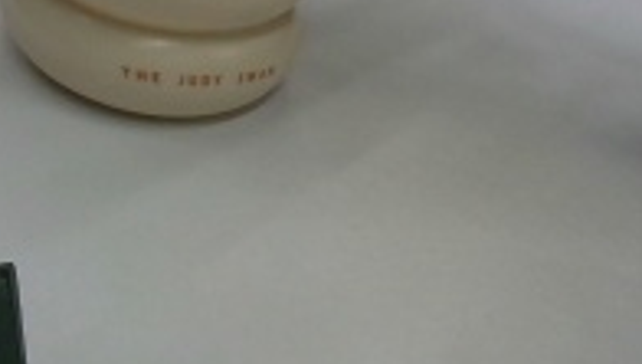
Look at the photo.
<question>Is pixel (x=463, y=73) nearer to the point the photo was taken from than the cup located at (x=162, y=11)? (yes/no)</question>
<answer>no</answer>
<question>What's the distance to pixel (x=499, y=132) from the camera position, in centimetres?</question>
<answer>29.9 centimetres</answer>
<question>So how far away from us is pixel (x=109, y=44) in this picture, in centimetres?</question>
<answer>22.0 centimetres</answer>
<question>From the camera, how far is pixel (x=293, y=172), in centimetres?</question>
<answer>24.2 centimetres</answer>
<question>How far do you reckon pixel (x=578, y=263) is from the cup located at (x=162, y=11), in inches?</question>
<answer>6.3 inches</answer>
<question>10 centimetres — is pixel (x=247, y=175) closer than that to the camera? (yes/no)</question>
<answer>no</answer>
